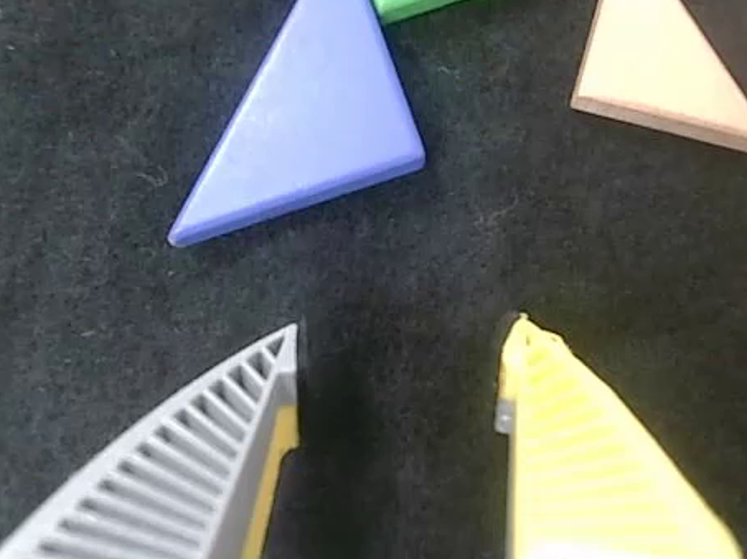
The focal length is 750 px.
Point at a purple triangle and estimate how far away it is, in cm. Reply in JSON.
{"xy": [314, 111], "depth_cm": 13.4}
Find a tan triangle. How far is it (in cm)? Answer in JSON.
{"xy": [653, 55], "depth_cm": 13.4}
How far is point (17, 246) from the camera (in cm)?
14.3
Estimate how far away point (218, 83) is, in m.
0.146
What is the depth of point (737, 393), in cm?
13.3
